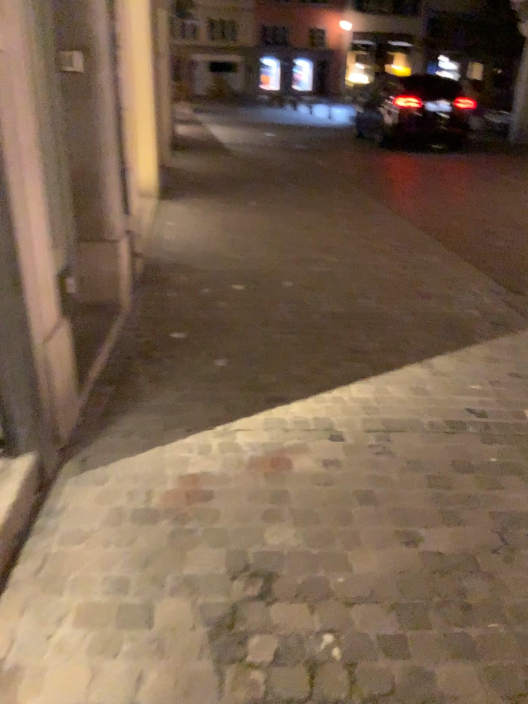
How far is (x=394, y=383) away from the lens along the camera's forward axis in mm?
2986

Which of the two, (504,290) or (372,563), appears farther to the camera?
(504,290)

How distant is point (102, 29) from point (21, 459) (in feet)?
7.53

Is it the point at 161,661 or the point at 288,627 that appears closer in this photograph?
the point at 161,661

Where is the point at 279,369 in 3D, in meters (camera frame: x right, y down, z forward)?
(0.08, 0.09, 3.08)

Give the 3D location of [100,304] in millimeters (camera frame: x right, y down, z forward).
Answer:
(-979, -282, 3587)

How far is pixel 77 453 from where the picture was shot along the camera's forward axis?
231 centimetres

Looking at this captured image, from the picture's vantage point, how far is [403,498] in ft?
7.05

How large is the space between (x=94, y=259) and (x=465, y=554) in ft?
8.42

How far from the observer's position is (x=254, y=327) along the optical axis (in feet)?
11.8

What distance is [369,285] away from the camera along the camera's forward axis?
4.46 metres

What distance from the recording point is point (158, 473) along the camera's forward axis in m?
2.23

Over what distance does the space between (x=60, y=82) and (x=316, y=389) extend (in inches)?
82.8

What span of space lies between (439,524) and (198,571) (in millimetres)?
828

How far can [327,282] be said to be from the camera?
4.48 meters

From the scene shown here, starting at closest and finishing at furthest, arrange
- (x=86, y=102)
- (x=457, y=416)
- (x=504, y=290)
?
(x=457, y=416) < (x=86, y=102) < (x=504, y=290)

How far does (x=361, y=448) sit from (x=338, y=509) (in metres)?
0.41

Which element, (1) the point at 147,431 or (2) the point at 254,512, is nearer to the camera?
(2) the point at 254,512

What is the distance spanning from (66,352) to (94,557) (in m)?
0.92

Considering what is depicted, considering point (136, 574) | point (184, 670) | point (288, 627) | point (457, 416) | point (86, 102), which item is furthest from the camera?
point (86, 102)

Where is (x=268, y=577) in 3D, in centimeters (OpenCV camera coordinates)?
(1, 66, 178)

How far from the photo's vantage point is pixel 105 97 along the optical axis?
321 cm

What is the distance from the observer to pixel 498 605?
5.65 ft
